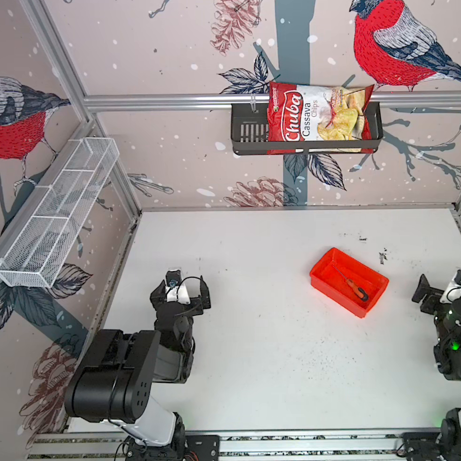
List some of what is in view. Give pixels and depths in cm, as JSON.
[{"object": "aluminium base rail", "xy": [263, 456], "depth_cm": 75.9}]
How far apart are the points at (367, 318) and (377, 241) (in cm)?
29.2
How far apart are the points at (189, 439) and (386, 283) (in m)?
0.629
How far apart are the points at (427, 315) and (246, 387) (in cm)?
53.4
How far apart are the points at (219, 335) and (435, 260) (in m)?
0.696
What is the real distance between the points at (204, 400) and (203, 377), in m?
0.063
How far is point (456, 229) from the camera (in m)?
1.178
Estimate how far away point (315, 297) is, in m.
1.005
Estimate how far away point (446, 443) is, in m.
0.687
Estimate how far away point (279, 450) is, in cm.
76.4
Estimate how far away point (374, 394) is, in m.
0.839
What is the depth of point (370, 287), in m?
1.012
